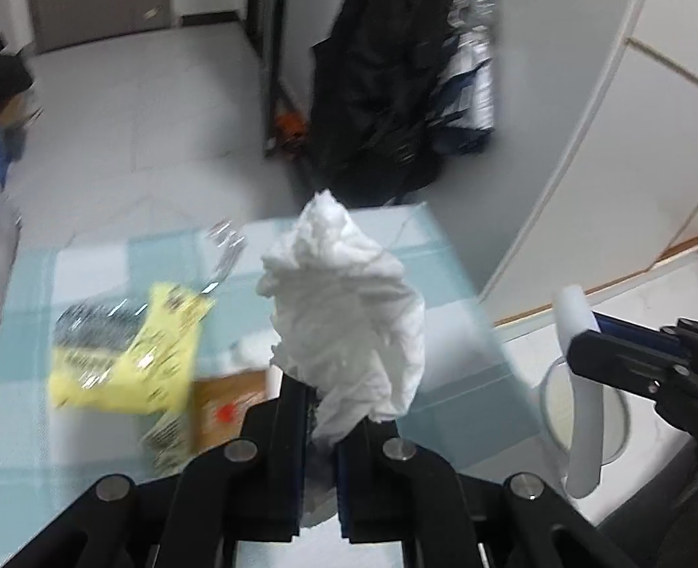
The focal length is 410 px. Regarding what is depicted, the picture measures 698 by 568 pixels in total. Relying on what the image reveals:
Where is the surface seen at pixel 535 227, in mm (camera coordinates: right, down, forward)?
(241, -71, 488)

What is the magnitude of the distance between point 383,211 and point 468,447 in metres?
0.244

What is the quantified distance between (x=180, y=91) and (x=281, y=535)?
1582 millimetres

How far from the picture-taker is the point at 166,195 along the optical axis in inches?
38.01

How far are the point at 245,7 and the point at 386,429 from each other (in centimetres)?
218.1

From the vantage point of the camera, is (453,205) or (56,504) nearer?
(56,504)

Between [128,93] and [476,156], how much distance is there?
136.6 cm

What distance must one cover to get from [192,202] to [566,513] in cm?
103.0

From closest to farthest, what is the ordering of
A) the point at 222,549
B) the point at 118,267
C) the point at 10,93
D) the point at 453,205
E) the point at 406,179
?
the point at 222,549 → the point at 118,267 → the point at 406,179 → the point at 453,205 → the point at 10,93

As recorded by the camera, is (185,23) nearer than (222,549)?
No

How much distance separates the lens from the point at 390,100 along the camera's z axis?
470mm

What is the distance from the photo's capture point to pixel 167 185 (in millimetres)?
985

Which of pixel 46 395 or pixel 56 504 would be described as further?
pixel 46 395

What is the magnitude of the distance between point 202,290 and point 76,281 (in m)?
0.118

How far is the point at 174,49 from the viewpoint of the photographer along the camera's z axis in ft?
5.126

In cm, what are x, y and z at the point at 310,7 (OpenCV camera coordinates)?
(-8.5, -70.6, 87.7)

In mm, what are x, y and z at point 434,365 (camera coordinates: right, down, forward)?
(69, 65, 321)

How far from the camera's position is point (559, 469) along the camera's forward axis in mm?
280

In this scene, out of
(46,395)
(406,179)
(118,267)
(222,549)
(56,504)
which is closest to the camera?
(222,549)

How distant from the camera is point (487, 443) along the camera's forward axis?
28.6cm

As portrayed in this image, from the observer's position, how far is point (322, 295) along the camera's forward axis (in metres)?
0.087

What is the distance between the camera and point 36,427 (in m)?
0.222

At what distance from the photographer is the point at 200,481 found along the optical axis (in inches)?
2.66
